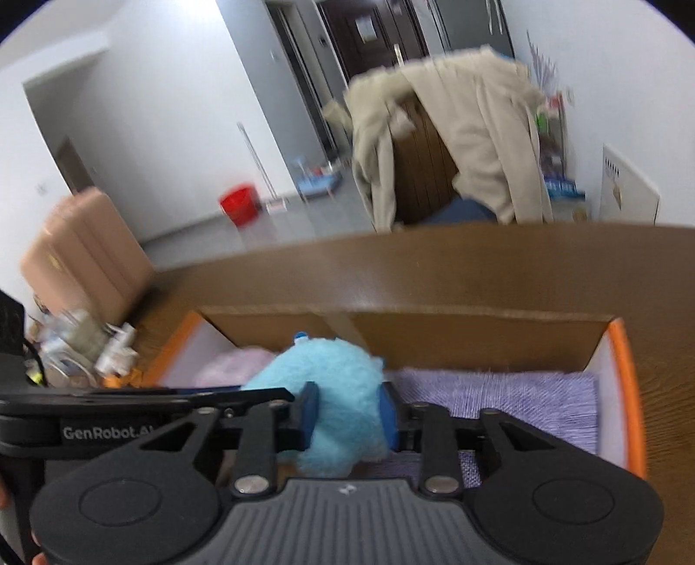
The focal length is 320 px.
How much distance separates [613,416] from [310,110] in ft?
11.583

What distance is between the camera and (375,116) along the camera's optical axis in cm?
72.7

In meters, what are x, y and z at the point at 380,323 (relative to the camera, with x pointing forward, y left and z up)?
(0.212, -0.020, -0.006)

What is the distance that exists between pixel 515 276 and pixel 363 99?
0.708 meters

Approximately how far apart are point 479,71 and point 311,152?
2597 mm

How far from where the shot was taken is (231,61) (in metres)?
1.803

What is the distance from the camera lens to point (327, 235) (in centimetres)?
207.3

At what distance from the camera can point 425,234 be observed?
381 mm

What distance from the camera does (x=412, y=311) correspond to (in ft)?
0.649

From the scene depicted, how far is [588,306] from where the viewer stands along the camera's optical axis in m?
0.231

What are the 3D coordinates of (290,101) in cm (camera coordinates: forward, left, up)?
(250.0, 54.8, 197.3)

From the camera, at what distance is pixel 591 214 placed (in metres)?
1.070

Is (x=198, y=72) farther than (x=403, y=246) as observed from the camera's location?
Yes

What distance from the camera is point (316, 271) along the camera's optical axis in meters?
0.395

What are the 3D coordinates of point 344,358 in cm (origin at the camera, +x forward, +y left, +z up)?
(14.7, 0.3, -2.0)

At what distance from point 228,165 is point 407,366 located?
114.81 inches

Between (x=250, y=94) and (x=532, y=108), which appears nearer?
(x=532, y=108)

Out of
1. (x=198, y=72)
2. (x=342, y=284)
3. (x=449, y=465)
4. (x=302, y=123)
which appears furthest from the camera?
(x=302, y=123)

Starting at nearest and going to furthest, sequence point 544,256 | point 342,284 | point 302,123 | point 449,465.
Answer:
point 449,465, point 544,256, point 342,284, point 302,123

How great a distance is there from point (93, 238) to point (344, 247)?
0.419 meters

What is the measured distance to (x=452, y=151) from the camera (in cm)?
72.3

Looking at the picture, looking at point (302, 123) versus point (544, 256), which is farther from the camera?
point (302, 123)

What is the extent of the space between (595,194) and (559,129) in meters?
0.517
